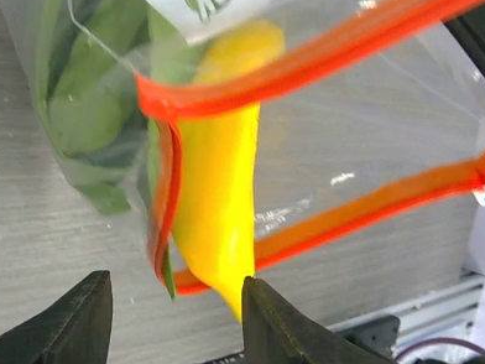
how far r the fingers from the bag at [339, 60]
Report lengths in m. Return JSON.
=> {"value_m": 0.079}
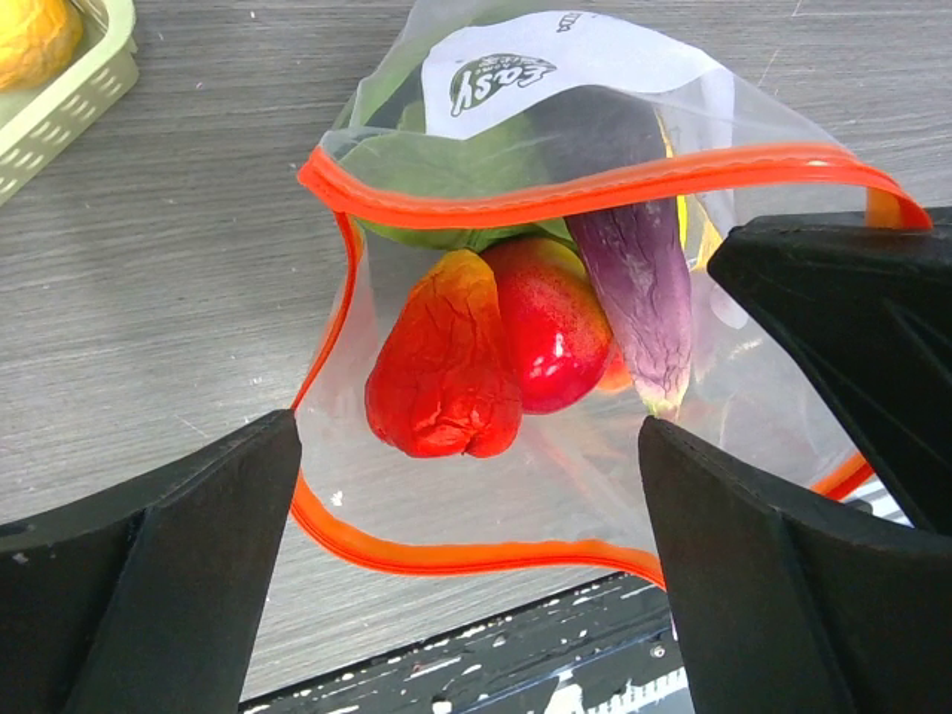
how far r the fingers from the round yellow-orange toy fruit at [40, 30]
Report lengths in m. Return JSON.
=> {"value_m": 0.219}
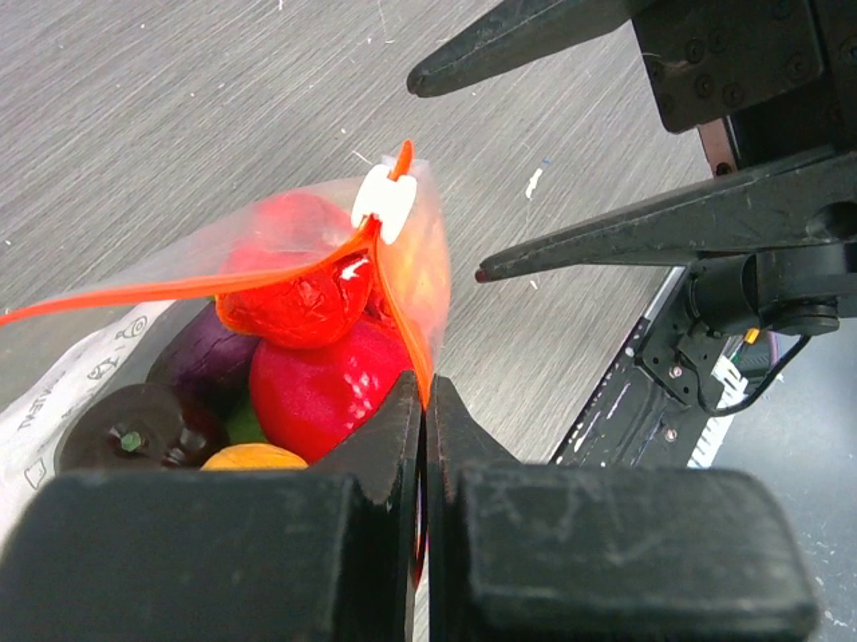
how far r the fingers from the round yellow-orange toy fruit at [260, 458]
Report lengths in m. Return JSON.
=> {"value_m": 0.087}
